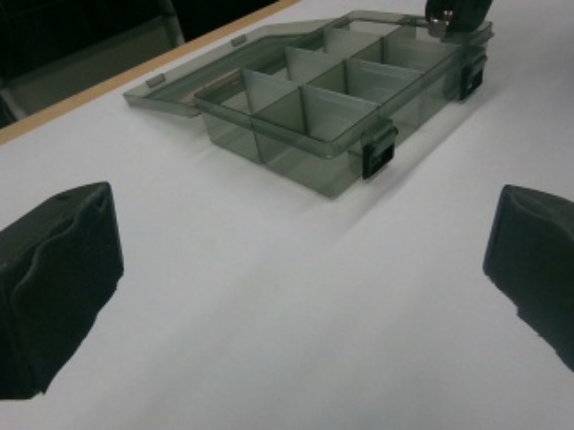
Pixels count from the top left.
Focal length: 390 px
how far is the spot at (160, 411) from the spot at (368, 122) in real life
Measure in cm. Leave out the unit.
17.6
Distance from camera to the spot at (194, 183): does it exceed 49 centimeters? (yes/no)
No.
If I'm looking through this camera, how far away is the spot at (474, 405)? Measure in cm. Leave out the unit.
13.9
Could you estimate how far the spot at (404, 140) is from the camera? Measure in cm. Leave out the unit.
27.1
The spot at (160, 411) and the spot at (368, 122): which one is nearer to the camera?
spot at (160, 411)
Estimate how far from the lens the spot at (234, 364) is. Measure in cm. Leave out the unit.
16.3
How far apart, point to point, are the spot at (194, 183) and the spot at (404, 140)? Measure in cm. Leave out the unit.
14.9
